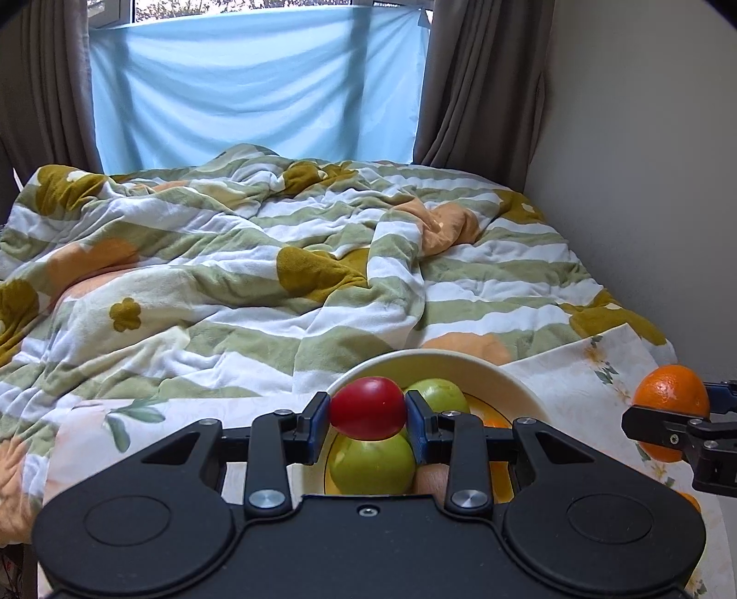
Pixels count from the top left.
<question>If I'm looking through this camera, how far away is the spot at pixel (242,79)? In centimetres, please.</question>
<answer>It's 95.5 cm away.</answer>
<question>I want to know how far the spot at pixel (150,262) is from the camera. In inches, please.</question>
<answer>The spot at pixel (150,262) sits about 24.0 in away.</answer>
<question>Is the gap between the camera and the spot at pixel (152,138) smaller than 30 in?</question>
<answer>Nope.</answer>
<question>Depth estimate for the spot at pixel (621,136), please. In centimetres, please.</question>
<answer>Depth: 66.6 cm.</answer>
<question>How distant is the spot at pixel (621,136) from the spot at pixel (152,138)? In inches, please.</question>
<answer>63.2 in or so.</answer>
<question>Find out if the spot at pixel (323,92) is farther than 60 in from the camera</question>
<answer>Nope.</answer>
